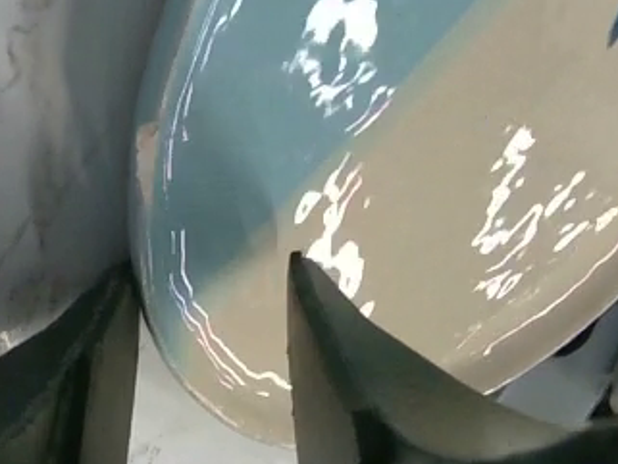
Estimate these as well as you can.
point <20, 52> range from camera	10.6 cm
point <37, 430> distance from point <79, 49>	6.6 cm
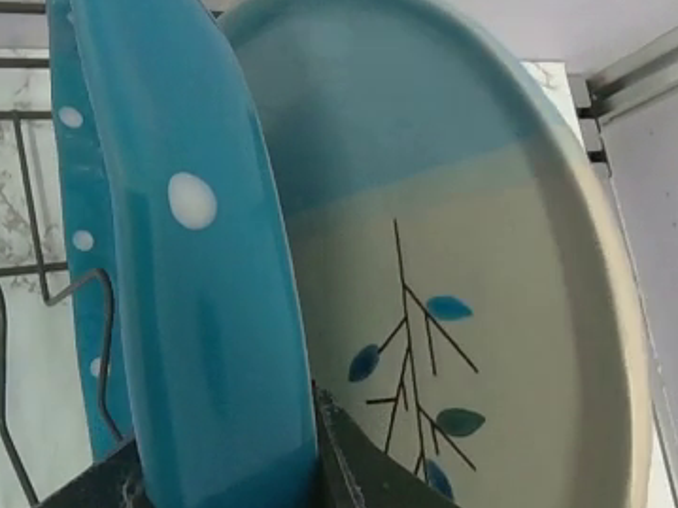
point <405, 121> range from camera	17.4 cm
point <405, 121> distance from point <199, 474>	10.6 cm
